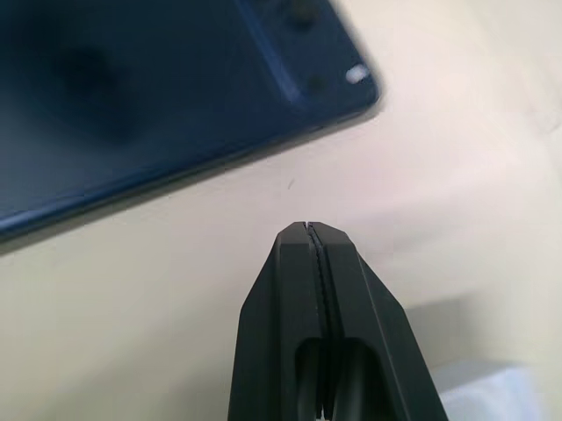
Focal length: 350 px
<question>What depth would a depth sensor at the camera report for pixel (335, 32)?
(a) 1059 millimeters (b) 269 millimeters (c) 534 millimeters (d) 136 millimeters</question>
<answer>d</answer>
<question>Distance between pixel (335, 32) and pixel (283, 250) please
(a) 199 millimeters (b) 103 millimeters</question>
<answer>b</answer>
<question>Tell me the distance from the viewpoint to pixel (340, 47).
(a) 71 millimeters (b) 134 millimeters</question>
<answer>b</answer>
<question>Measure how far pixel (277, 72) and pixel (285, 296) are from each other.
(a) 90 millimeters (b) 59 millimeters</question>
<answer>a</answer>
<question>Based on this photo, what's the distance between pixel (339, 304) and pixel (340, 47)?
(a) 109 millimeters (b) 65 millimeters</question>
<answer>a</answer>
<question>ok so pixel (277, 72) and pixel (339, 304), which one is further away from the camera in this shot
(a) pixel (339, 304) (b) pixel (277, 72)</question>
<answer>b</answer>
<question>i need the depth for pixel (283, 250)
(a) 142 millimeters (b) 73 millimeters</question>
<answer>b</answer>
